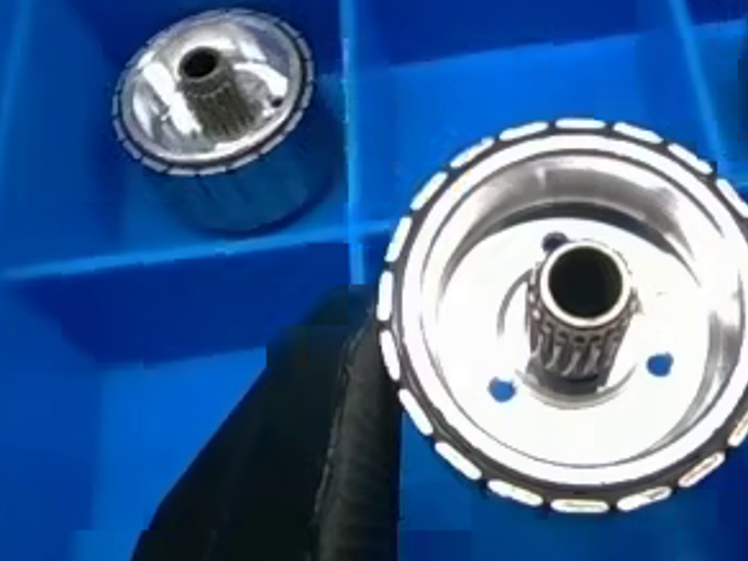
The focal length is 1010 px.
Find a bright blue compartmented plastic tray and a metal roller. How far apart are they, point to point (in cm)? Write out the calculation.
Bright blue compartmented plastic tray: pixel (24, 341), depth ~ 14.1 cm
Metal roller: pixel (582, 295), depth ~ 9.6 cm
Difference across the image ~ 7.5 cm
Depth difference = 14.1 - 9.6 = 4.5 cm
Straight-line distance = sqrt(difference across the image**2 + depth difference**2) = sqrt(7.5**2 + 4.5**2) = 8.7 cm
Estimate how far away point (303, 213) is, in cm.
18.1
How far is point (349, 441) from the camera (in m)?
0.080
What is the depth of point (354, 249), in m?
0.138
